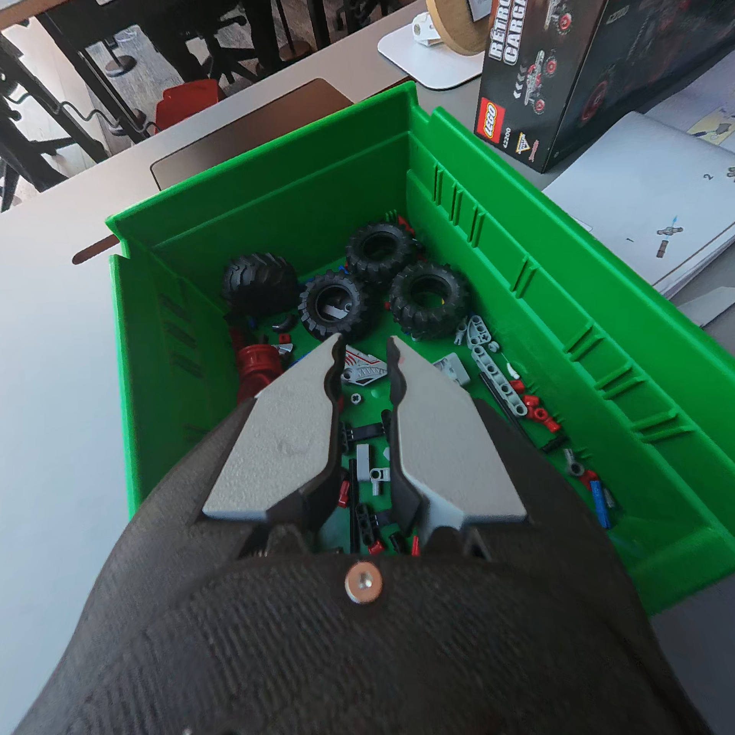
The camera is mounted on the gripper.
Query: Please compare the spot at pixel (714, 650) and the spot at pixel (85, 93) and say which is nearer to the camera. Tell me briefly.
Result: The spot at pixel (714, 650) is the nearer one.
Query: Depth to the spot at pixel (670, 56), please. Report lengths in inches. Tell me briefly.
Result: The spot at pixel (670, 56) sits about 10.3 in away.
Query: camera to the spot at pixel (721, 715) distance pls
Report lengths in inches. Tell me briefly.
Result: 5.5 in from the camera.
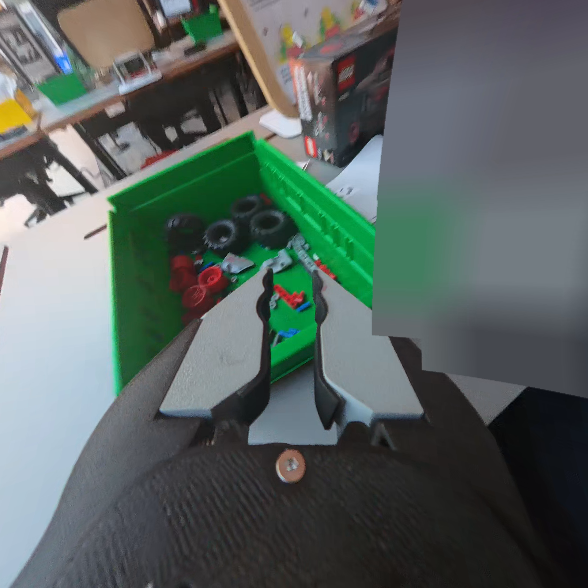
Query: Please compare the spot at pixel (276, 418) and the spot at pixel (129, 412) and say which is nearer to the camera. Tell me briefly.
Result: The spot at pixel (129, 412) is the nearer one.
Query: Depth to the spot at pixel (119, 180), please. Report lengths in inches. Tell me briefly.
Result: The spot at pixel (119, 180) sits about 68.5 in away.
Query: camera to the spot at pixel (124, 365) distance pls
Report lengths in inches. Tell me briefly.
Result: 6.8 in from the camera.
